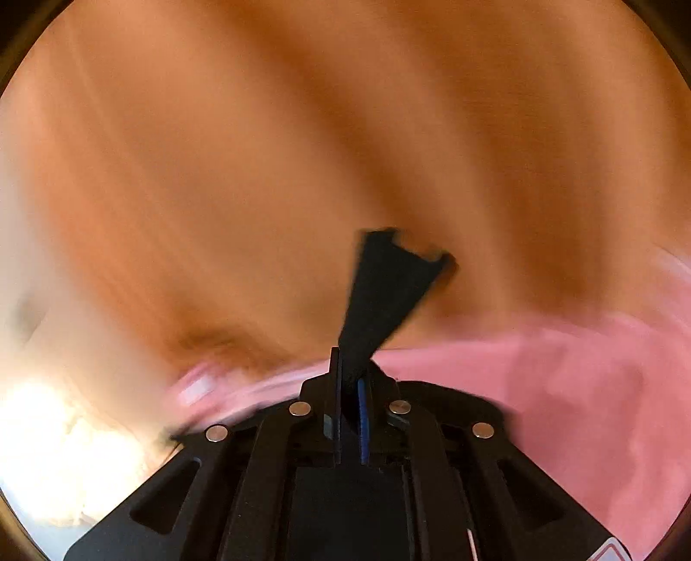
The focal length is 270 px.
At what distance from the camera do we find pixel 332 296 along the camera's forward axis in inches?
13.93

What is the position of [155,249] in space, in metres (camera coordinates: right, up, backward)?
(-0.288, 0.063, -0.333)

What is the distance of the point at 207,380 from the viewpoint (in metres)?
0.574

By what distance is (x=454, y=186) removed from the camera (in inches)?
8.54

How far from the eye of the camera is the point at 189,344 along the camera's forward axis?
474 millimetres

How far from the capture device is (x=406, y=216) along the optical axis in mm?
254

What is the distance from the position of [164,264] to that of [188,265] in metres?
0.054

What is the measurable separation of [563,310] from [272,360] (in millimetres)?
491

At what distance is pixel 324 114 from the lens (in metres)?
0.206

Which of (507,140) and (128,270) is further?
(128,270)

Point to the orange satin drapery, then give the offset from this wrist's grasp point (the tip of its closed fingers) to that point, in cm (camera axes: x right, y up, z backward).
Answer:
(302, 151), offset (-4.1, 17.2, -10.3)

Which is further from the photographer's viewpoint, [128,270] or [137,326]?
[137,326]

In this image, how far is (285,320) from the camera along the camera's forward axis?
1.302 ft

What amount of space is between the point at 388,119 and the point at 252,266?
0.241 m

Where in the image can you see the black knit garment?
[388, 285]

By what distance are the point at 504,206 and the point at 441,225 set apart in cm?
6.9

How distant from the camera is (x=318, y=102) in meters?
0.200

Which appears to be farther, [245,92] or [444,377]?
[444,377]

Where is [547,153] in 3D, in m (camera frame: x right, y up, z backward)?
(0.185, 0.124, -0.163)
